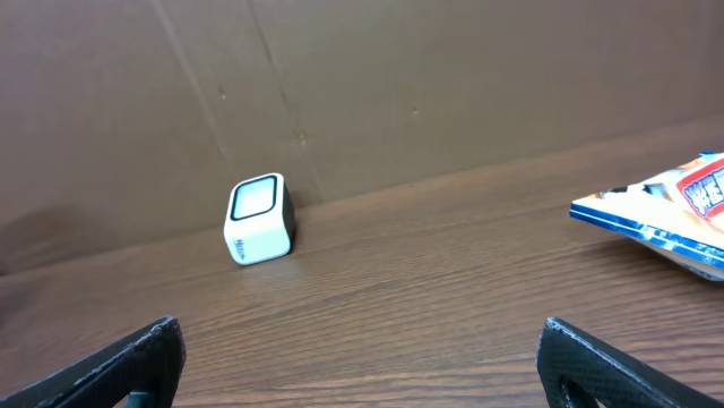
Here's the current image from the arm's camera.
Could you estimate how far the glossy packet is from the fingertips of the gripper (cm)? Answer: Around 31.8cm
